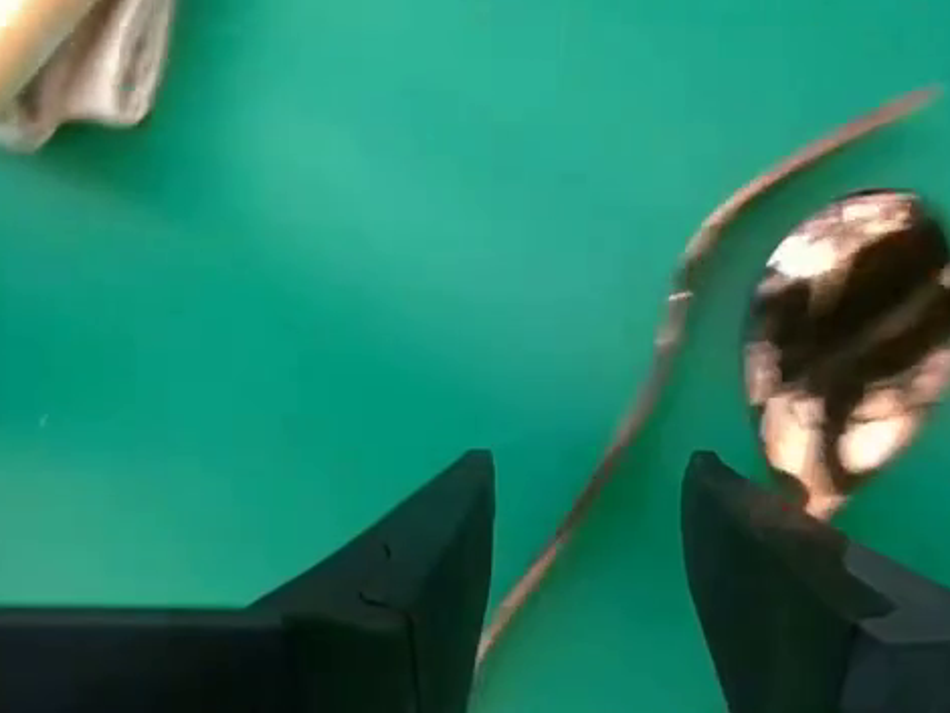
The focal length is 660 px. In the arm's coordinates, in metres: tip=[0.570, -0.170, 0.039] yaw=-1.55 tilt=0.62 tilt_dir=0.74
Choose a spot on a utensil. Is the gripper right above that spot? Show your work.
Utensil: pixel (635, 406)
Spot straight below the gripper: (641, 461)
Error right in the image ≈ -0.002 m
Error up in the image ≈ 0.011 m
Image right, in the arm's axes = (cos(yaw), sin(yaw)) = (cos(-1.55), sin(-1.55)) = (0.021, -1.000)
Image up, in the arm's axes = (-sin(yaw), cos(yaw)) = (1.000, 0.021)
Move = error right × image right + error up × image up = -0.002 × (0.021, -1.000) + 0.011 × (1.000, 0.021) = (0.011, 0.002) m
New position = tip + move = (0.570, -0.170) + (0.011, 0.002) = (0.581, -0.168) m
Distance to move = √(0.011² + 0.002²) = 0.011 m
Lined up (within 0.02 m)? 0.011 < 0.02, so yes
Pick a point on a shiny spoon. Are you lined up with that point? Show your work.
Shiny spoon: pixel (858, 338)
Spot straight below the gripper: (641, 461)
Error right in the image ≈ 0.041 m
Error up in the image ≈ 0.023 m
Image right, in the arm's axes = (cos(yaw), sin(yaw)) = (cos(-1.55), sin(-1.55)) = (0.021, -1.000)
Image up, in the arm's axes = (-sin(yaw), cos(yaw)) = (1.000, 0.021)
Move = error right × image right + error up × image up = 0.041 × (0.021, -1.000) + 0.023 × (1.000, 0.021) = (0.024, -0.041) m
New position = tip + move = (0.570, -0.170) + (0.024, -0.041) = (0.594, -0.211) m
Distance to move = √(0.024² + (-0.041)²) = 0.048 m
Lined up (within 0.02 m)? 0.048 ≥ 0.02, so no
